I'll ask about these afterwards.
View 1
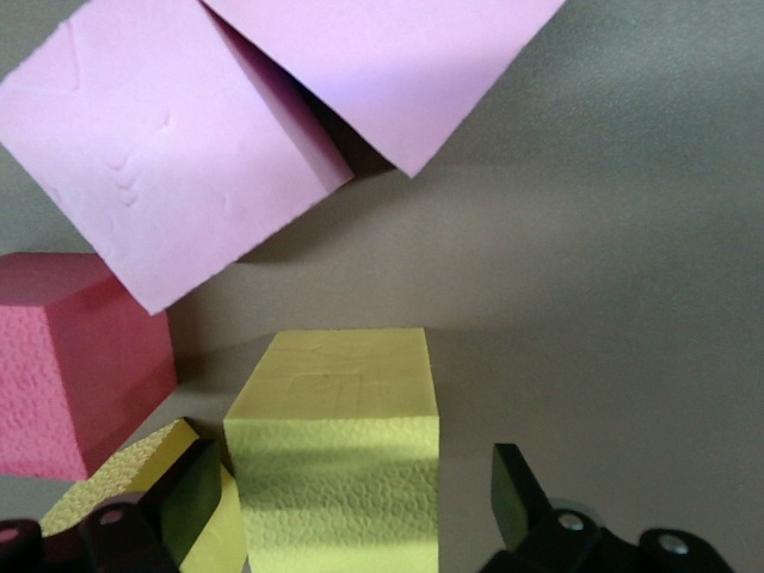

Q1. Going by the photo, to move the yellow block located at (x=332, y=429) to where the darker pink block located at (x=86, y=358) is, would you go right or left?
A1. Left.

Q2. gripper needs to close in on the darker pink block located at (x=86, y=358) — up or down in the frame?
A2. Up.

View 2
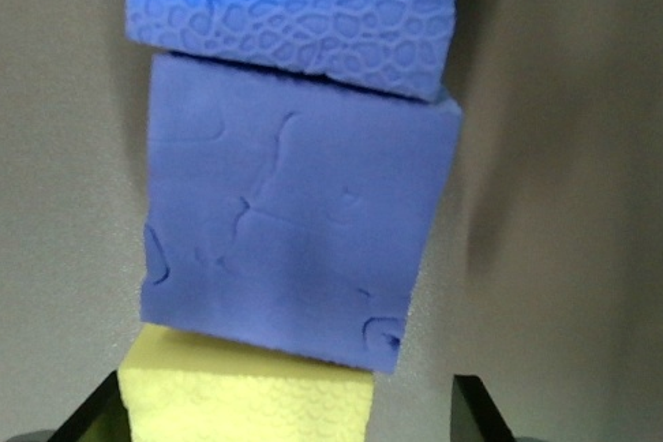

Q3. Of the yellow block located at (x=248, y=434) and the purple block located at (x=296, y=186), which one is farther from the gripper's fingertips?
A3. The purple block.

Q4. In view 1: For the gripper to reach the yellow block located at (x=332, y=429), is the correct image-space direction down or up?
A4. Up.

